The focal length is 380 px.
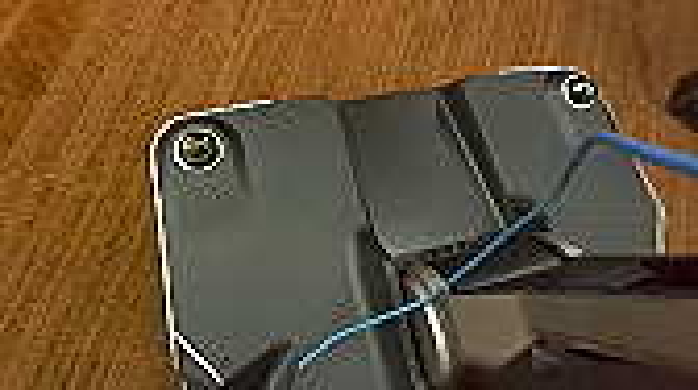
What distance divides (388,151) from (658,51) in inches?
39.35

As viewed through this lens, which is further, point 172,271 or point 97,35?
point 97,35

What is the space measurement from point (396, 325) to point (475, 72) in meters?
0.703

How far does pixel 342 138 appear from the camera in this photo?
0.472m

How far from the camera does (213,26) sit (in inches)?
30.25

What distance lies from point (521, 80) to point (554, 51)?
51.1cm

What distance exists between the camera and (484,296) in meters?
0.319

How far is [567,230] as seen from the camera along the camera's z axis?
0.501 meters

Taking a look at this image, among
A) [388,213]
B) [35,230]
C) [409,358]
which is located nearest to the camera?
[409,358]

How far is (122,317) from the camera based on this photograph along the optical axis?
2.076 feet

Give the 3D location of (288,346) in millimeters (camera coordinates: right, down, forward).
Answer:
(-19, 47, 116)

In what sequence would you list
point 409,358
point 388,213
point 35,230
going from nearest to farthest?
point 409,358 < point 388,213 < point 35,230

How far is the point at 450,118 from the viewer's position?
545 mm

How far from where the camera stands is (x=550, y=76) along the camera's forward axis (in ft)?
1.872

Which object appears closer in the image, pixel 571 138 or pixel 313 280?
pixel 313 280

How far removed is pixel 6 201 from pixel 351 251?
2.020 feet

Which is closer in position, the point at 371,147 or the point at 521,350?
the point at 521,350

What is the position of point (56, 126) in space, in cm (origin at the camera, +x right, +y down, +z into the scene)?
(-52.1, -12.3, 67.1)

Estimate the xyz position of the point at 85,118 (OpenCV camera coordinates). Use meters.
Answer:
(-0.478, -0.140, 0.683)

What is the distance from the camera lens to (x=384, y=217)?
48.4cm

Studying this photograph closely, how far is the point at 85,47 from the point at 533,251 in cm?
82.8

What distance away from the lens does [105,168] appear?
672 mm

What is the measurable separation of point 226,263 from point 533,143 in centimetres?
43.8
